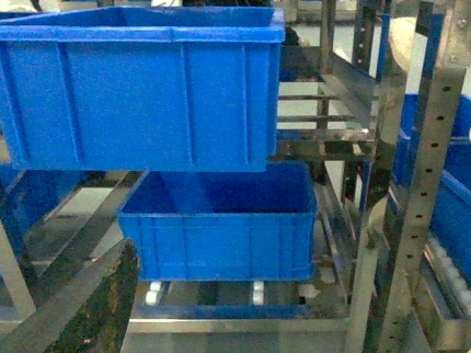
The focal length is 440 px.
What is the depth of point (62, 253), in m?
0.981
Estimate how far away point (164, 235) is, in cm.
93.0
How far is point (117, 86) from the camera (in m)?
0.487
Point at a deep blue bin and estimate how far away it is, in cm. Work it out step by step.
Position in the image: (205, 226)
Opposite edges: (119, 221), (313, 221)
Apparent span = 313 − 119 = 194 px
Real span ≈ 40.2 cm
Distance = focal length × real span ÷ apparent span = 440 × 40.2 ÷ 194 = 91.2 cm
